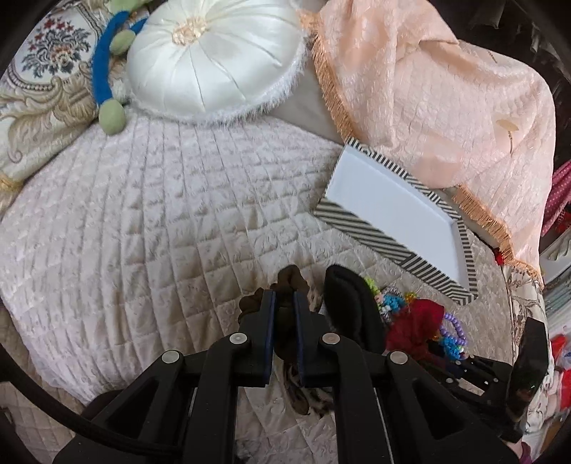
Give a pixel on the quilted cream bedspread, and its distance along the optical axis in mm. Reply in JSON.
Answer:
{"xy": [143, 221], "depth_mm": 212}

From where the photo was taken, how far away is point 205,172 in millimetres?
283

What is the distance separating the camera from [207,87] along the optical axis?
0.286 metres

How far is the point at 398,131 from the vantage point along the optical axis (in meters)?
0.396

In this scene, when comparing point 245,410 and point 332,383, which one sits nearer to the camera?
point 332,383

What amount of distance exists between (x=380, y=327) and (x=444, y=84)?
0.539 m

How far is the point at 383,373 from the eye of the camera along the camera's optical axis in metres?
0.063

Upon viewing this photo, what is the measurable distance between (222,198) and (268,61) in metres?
0.255

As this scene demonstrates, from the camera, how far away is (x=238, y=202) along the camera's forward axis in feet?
0.884

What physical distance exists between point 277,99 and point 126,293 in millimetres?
372

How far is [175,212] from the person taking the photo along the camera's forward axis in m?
0.233

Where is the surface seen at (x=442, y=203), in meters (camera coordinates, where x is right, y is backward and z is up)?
(0.355, -0.401, 0.082)

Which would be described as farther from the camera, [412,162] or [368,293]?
[412,162]

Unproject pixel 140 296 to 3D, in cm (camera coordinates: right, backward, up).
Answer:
(-13.8, -17.0, -5.3)

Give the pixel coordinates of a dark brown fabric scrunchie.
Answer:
[289, 277]

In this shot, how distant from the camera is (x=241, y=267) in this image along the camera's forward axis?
8.75 inches

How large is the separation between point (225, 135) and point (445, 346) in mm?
477

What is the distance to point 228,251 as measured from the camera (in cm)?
22.9

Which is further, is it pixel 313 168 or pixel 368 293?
pixel 313 168

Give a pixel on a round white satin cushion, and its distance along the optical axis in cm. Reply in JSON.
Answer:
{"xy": [214, 57], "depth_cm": 25.9}
